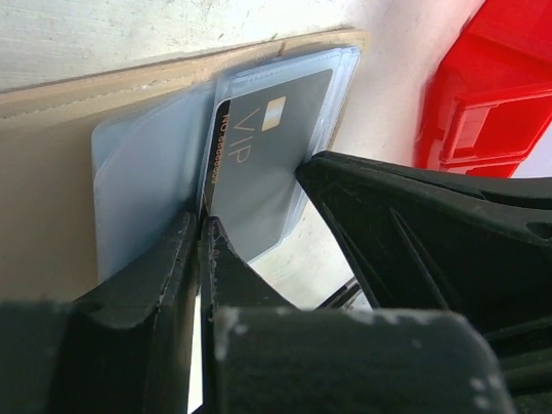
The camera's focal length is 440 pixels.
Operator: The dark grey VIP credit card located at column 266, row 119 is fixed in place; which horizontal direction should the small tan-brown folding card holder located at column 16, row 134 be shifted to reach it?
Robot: Right
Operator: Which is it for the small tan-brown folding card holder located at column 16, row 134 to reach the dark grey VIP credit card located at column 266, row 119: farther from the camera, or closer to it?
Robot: Farther
